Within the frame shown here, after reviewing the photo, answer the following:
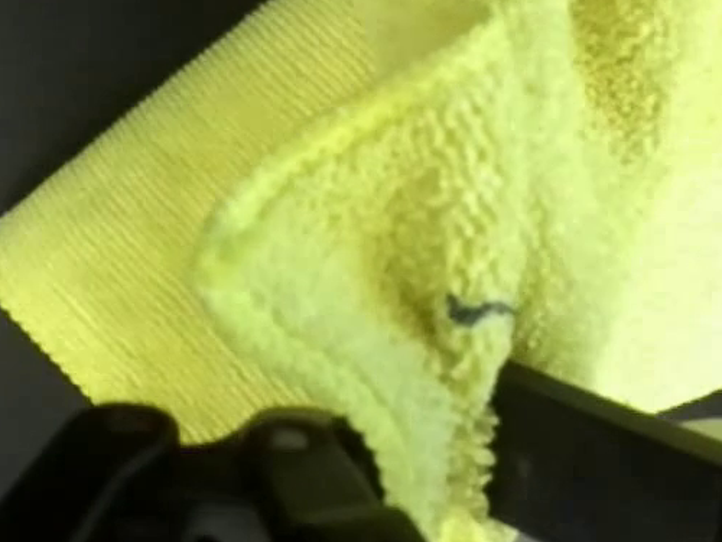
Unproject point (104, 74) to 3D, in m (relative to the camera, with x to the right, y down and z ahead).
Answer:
(-0.054, -0.041, 0.216)

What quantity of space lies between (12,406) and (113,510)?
15.5 centimetres

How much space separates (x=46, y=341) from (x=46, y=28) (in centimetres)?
6.9

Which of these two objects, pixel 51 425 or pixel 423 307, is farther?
pixel 51 425

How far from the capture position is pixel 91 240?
221 millimetres

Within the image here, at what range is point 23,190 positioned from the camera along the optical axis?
8.94 inches

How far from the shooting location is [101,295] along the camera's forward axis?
0.224 meters

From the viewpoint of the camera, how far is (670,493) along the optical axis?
0.395ft

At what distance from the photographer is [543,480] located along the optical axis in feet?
0.451

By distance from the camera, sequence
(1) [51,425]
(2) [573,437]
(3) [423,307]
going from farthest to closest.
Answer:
1. (1) [51,425]
2. (3) [423,307]
3. (2) [573,437]

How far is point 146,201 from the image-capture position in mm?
217

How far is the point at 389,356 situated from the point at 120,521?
0.188ft

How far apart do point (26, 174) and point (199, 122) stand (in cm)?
4.3

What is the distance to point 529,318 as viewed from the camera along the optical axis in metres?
0.176

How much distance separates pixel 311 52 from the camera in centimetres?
20.4

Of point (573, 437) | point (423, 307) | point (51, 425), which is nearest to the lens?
point (573, 437)

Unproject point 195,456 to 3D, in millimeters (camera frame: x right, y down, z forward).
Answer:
(-19, 22, 123)

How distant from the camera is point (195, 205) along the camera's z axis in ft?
0.700

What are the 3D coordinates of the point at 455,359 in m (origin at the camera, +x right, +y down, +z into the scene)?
(0.014, 0.013, 0.161)

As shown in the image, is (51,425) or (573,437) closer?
(573,437)

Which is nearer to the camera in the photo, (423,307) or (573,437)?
(573,437)

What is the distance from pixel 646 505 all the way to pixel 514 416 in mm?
45

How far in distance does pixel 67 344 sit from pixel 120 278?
22 mm
